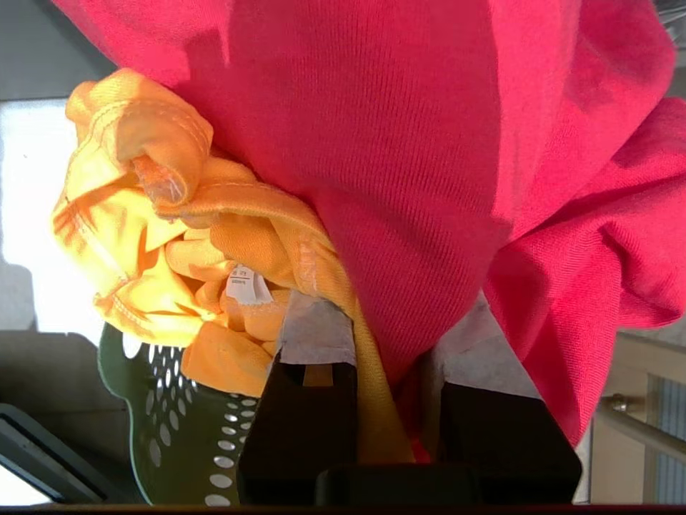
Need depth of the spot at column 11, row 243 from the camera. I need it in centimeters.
Its depth is about 58.1cm.
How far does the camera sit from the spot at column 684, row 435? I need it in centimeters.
Around 58.7cm.
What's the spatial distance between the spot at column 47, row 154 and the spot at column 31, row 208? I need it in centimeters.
Approximately 7.2cm.
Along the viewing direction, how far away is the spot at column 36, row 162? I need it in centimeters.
Somewhere near 58.7cm.
